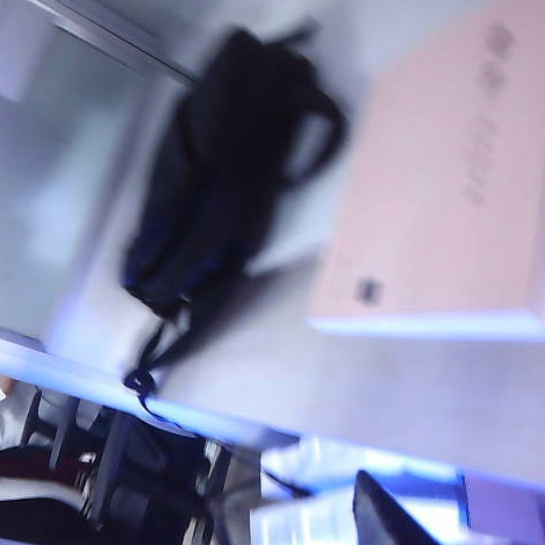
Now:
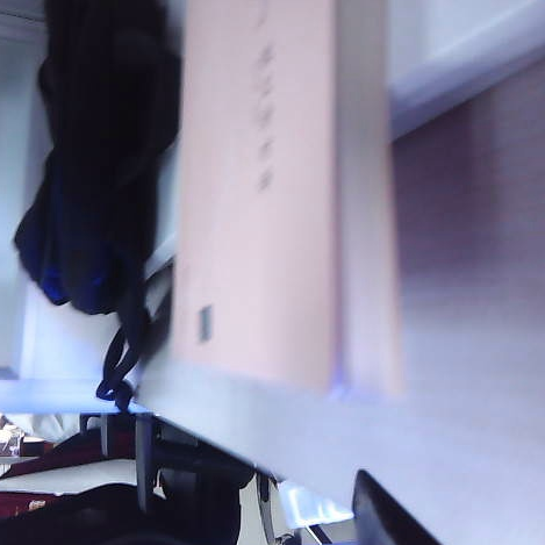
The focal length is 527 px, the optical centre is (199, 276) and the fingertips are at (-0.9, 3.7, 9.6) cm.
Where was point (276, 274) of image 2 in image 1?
[475, 249]
